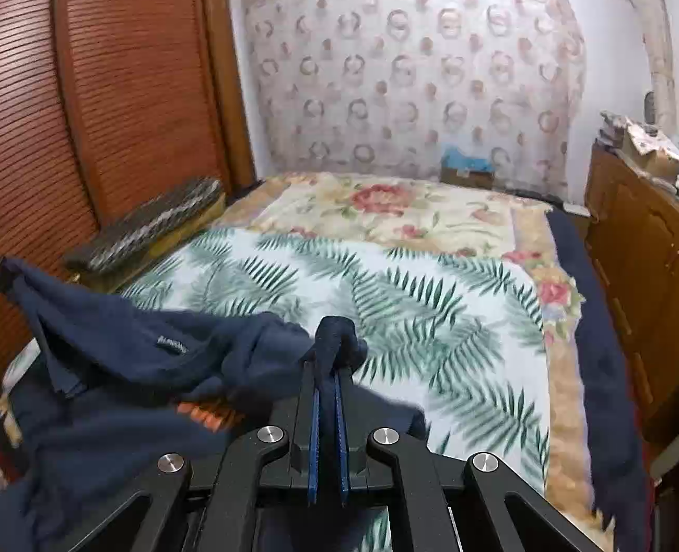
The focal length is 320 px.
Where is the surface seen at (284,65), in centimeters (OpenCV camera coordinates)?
(-36.6, -150.5, 191.7)

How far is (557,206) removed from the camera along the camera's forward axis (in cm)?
170.0

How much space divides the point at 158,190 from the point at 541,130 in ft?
6.93

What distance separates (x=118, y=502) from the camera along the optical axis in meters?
0.04

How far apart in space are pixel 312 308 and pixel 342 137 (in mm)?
2022

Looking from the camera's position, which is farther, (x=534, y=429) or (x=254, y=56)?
(x=254, y=56)

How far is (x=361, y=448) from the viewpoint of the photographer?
0.247 ft

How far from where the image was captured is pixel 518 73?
1456 mm

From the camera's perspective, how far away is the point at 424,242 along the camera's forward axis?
1.02 m

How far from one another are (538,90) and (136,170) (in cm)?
215.2

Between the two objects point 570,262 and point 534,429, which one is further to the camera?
point 570,262

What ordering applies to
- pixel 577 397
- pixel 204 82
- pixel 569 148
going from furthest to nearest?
pixel 569 148 > pixel 204 82 > pixel 577 397

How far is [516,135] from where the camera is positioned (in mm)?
1679

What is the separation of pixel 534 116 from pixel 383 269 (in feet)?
6.24

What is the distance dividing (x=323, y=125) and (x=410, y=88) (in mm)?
674

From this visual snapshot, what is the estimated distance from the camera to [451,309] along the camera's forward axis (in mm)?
350

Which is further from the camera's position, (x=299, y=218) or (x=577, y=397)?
(x=299, y=218)

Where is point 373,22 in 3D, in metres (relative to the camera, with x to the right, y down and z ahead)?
(0.241, -1.620, 1.581)

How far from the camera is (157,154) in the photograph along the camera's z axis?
1.04 m

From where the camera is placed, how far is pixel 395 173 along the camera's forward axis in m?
2.14

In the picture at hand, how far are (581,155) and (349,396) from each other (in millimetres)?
2307

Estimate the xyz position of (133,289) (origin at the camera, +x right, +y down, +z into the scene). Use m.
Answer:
(-0.321, 0.019, 0.432)

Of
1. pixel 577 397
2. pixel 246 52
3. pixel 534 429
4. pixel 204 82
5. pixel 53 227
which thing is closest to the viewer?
pixel 534 429
